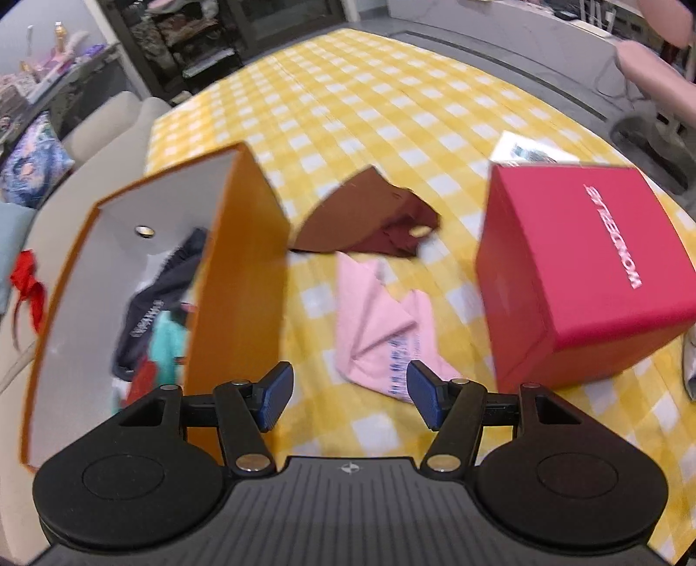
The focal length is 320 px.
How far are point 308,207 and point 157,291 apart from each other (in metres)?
0.188

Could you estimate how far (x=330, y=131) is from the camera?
0.416 m

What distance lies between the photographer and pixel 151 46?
149.6 centimetres

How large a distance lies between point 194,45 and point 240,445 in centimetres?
263.3

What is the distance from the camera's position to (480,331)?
24.0 cm

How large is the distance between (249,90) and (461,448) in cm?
73.6

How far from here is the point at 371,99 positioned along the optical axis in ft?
1.458

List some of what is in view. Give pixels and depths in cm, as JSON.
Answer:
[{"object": "dark garment", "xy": [160, 296], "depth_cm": 30.5}, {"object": "bench", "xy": [392, 109], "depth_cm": 41.7}, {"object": "closed red box", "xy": [583, 270], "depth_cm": 12.4}, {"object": "white card", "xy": [527, 150], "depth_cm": 30.8}, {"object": "orange box", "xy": [243, 270], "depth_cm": 22.3}, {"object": "pink cloth", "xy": [379, 322], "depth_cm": 25.9}]

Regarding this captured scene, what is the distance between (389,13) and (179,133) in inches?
99.19

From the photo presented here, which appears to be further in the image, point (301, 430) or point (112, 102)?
point (112, 102)

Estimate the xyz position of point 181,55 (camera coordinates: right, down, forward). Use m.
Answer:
(-1.213, -1.702, 1.649)

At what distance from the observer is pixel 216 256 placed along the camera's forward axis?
18.9 centimetres

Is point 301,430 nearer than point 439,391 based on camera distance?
No

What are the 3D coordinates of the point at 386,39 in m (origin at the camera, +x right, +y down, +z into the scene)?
(0.089, -0.598, 0.601)

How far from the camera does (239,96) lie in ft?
1.889

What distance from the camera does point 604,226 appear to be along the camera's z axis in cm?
13.2

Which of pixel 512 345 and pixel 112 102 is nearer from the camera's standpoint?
pixel 512 345

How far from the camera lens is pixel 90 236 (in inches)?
10.81
